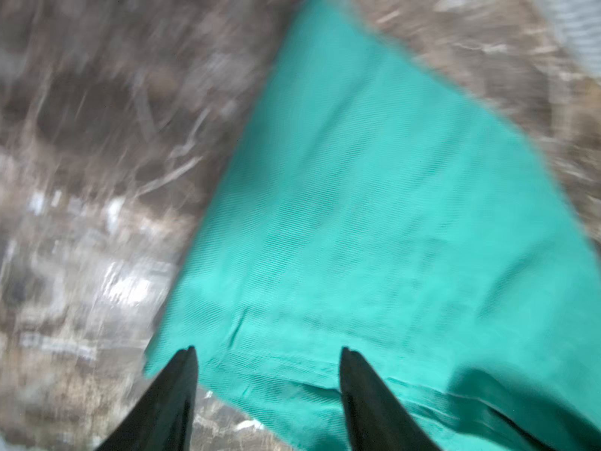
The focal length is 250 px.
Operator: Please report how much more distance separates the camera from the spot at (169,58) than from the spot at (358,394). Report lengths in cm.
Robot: about 7.3 centimeters
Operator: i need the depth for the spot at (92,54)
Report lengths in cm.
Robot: about 13.8 centimeters
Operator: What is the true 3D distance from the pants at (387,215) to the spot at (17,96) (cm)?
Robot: about 25.1 centimeters
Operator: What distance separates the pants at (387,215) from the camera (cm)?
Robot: about 20.2 centimeters
